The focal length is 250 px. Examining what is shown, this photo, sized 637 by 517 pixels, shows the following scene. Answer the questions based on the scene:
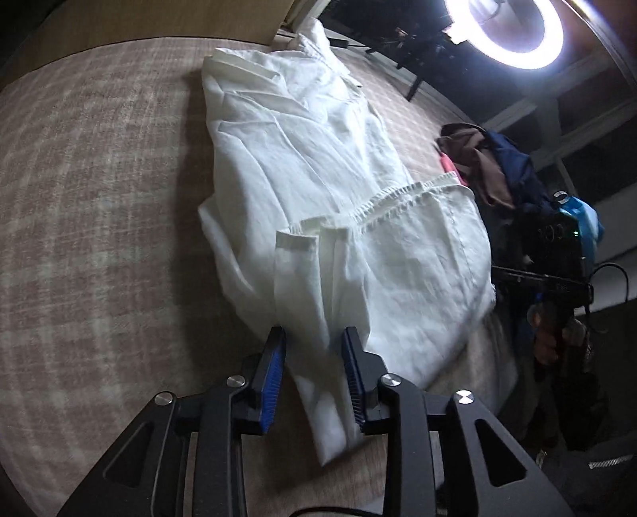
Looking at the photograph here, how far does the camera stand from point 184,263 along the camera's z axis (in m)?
0.136

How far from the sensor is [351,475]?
14.2 cm

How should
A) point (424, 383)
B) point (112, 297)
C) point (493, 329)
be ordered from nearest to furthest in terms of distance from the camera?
point (112, 297) < point (424, 383) < point (493, 329)

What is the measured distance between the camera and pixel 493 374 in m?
0.275

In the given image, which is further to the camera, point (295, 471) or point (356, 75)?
point (356, 75)

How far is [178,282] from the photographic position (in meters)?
0.132

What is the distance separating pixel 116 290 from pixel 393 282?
0.572 feet

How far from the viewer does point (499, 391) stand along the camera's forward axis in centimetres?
28.0

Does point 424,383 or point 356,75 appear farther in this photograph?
point 356,75

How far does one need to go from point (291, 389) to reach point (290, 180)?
0.134 metres

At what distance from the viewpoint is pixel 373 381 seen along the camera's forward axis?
3.08 inches

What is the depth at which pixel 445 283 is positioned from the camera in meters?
0.166

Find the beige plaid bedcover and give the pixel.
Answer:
(100, 199)

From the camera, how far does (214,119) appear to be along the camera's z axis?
14.8 cm

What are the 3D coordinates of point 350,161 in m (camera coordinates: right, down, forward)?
(0.028, -0.087, 0.186)

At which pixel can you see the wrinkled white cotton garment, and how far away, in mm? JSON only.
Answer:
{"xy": [319, 191], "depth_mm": 155}

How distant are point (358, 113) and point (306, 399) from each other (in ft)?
0.975

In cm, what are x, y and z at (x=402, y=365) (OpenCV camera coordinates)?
(5.4, 6.1, 14.0)

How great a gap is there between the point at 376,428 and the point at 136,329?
133 mm
